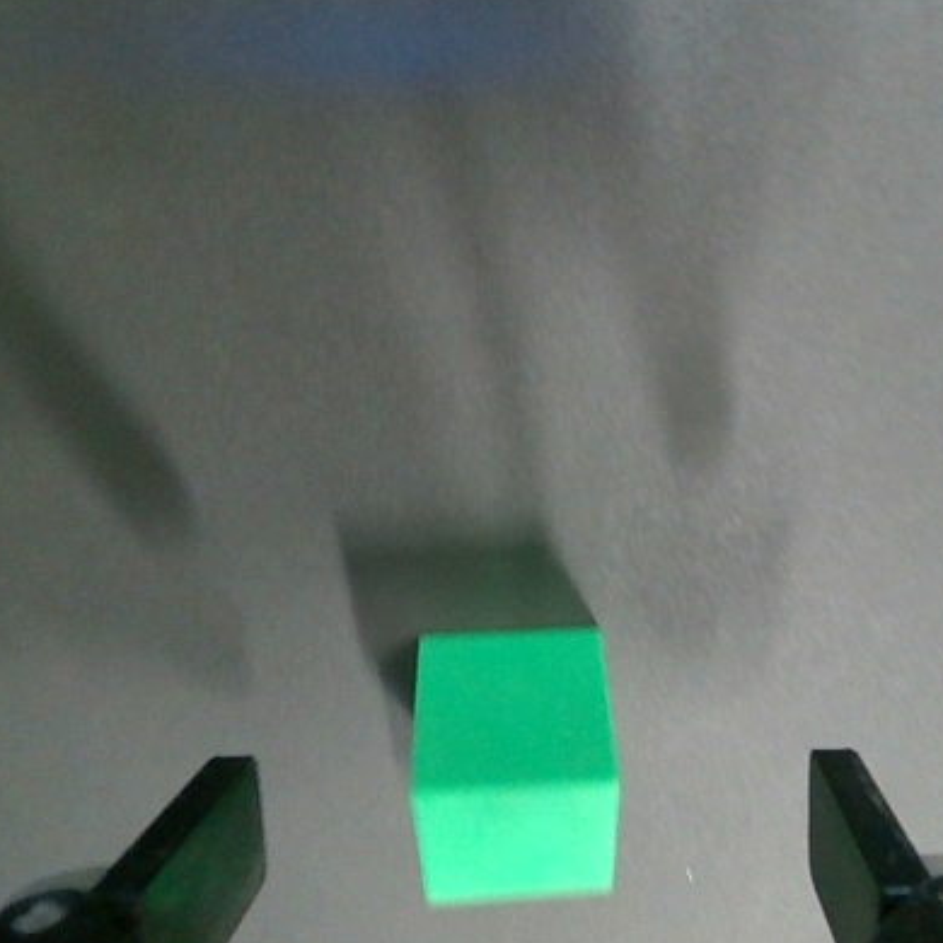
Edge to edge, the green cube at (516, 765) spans 1.4 in.
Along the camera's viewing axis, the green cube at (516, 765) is 6.3 in out.
